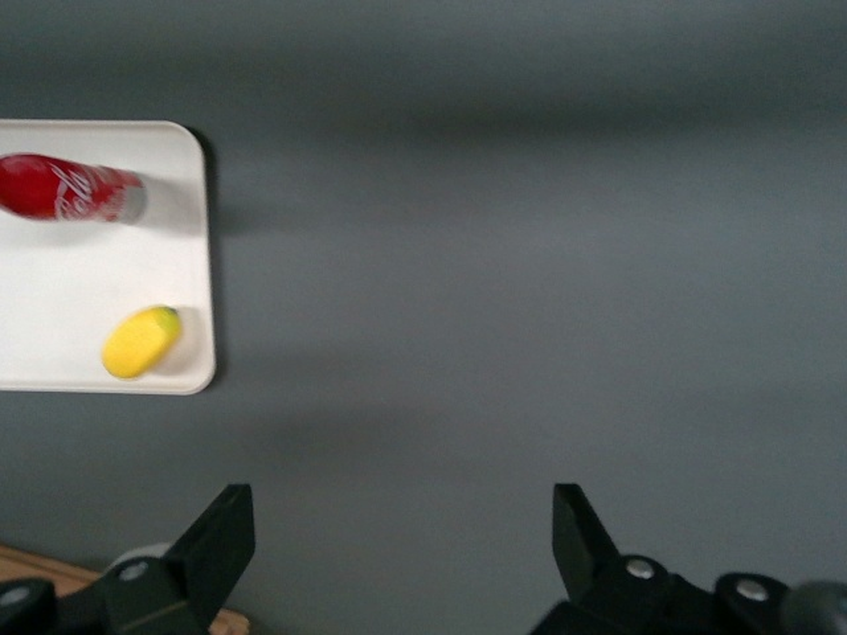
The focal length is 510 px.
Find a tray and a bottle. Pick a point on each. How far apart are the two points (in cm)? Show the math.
Tray: pixel (80, 265), depth: about 50.8 cm
Bottle: pixel (65, 189), depth: about 39.4 cm
Offset in the image plane: about 8.2 cm
Depth offset = 50.8 - 39.4 = 11.4 cm
Distance = sqrt(offset in the image plane^2 + depth offset^2) = sqrt(8.2^2 + 11.4^2) = 14.0 cm
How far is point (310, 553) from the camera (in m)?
0.555
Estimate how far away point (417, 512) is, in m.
0.545
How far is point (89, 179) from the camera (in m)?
0.418
